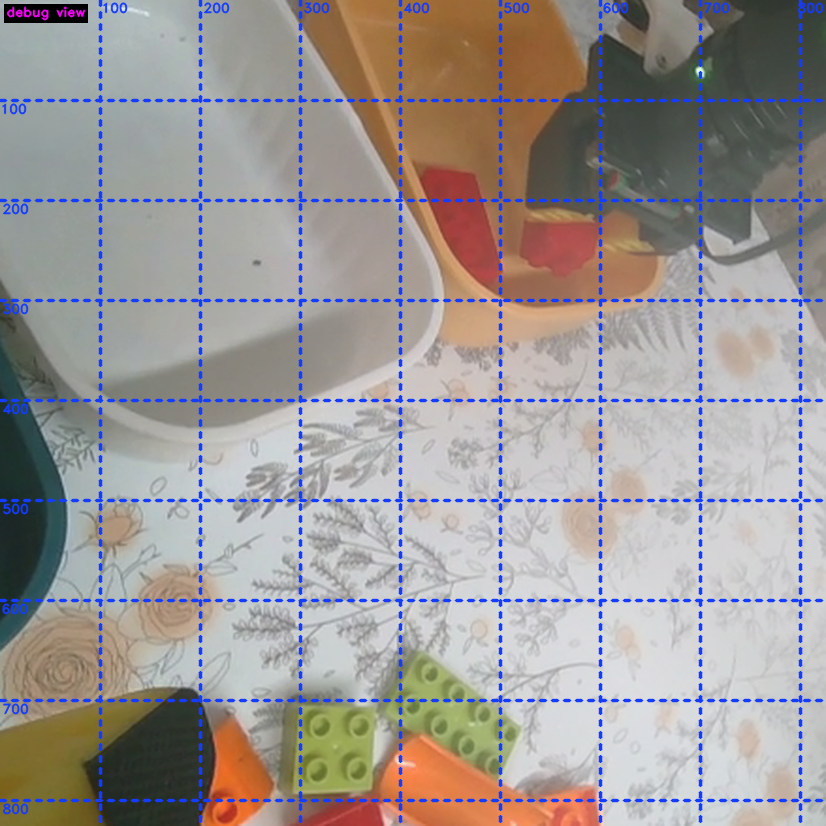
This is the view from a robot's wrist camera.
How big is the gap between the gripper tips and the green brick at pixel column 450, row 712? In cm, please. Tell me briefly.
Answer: Approximately 24.6 centimeters.
